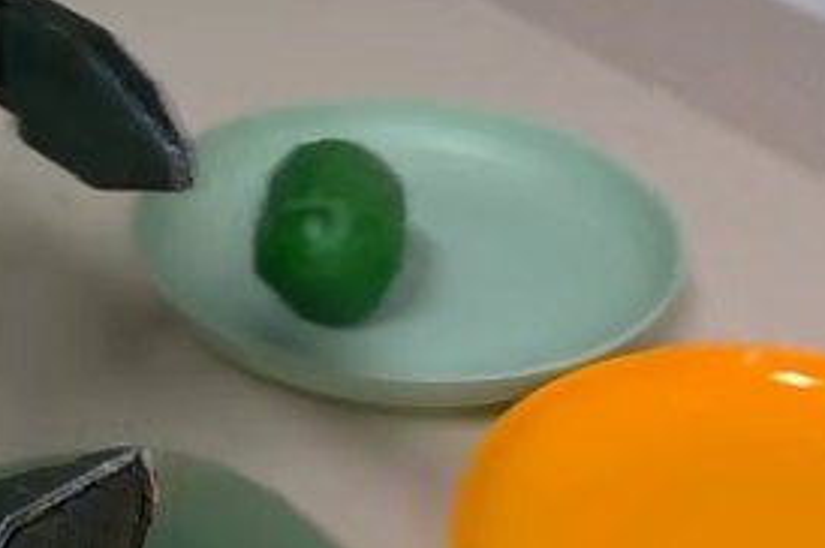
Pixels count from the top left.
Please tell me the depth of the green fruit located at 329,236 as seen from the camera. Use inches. about 15.7 in
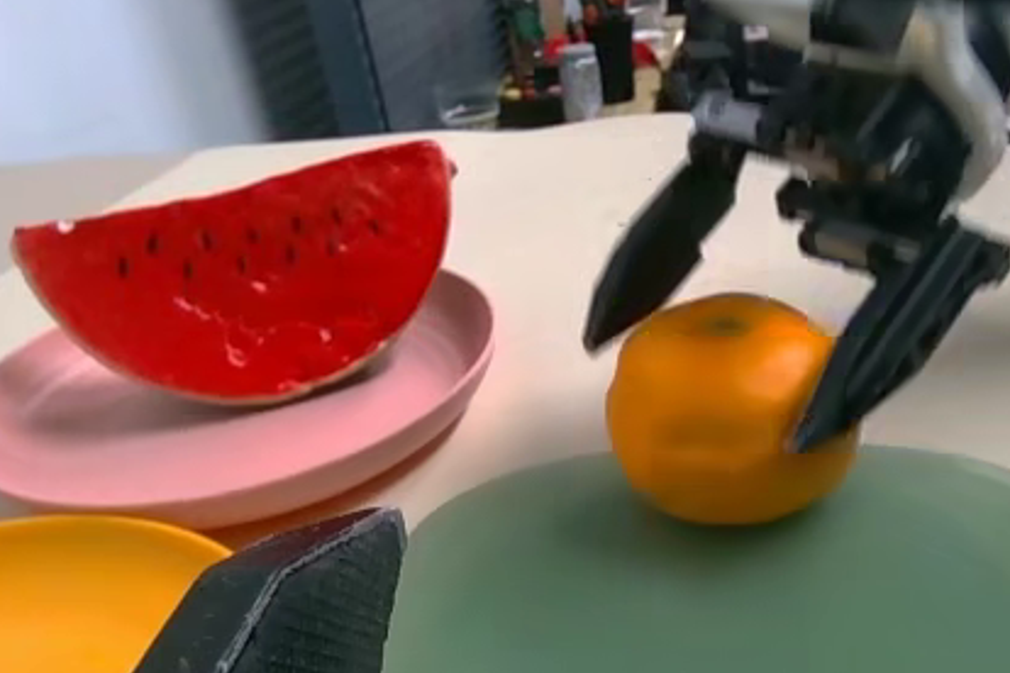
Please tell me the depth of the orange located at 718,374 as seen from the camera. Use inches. about 10.0 in
